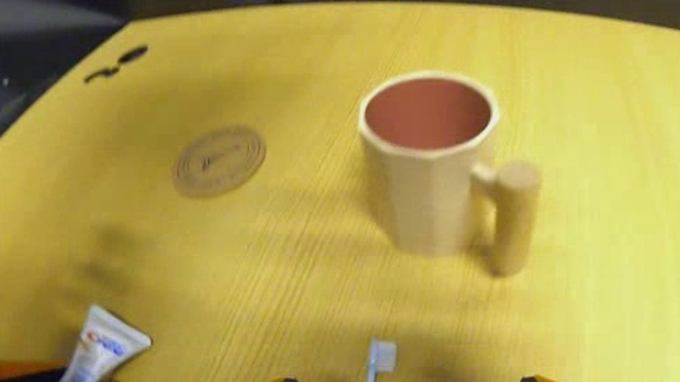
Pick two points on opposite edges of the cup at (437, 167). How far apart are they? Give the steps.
True size ≈ 9.1 cm
Edges: (365, 156), (539, 183)
Size in pixels = √((539 - 365)² + (183 - 156)²) = 176 px
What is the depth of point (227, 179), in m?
0.355
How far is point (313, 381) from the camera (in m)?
0.228
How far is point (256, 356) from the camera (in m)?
0.241
